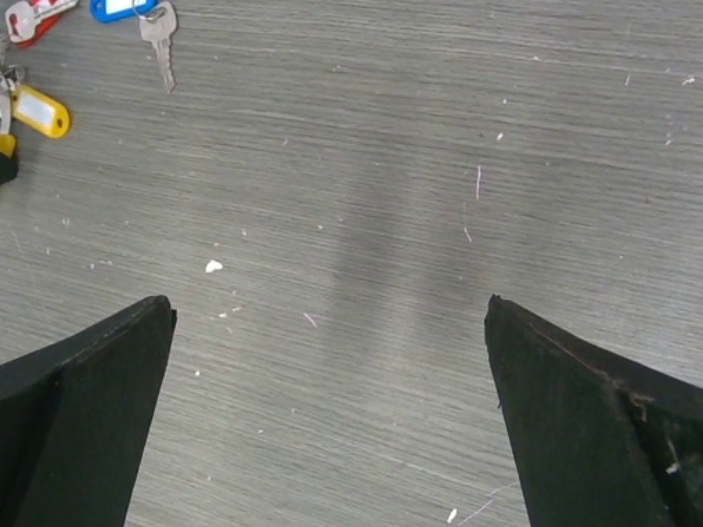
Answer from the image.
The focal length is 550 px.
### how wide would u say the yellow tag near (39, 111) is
2.2cm

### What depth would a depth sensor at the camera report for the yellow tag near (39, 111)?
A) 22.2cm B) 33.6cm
B

